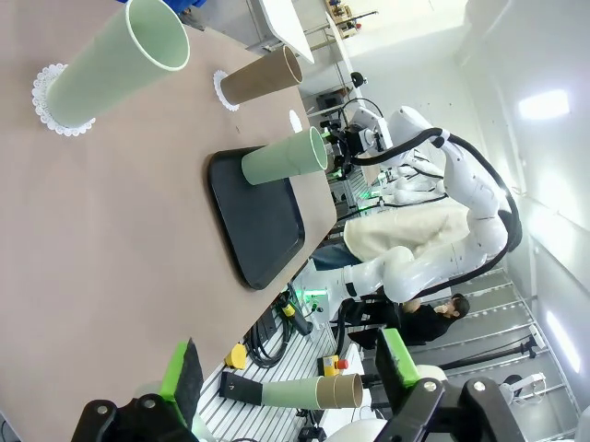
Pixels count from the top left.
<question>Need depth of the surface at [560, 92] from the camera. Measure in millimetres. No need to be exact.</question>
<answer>2058</answer>
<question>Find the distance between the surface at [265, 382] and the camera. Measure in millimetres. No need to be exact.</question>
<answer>822</answer>
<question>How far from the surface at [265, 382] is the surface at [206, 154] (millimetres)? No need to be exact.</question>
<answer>607</answer>
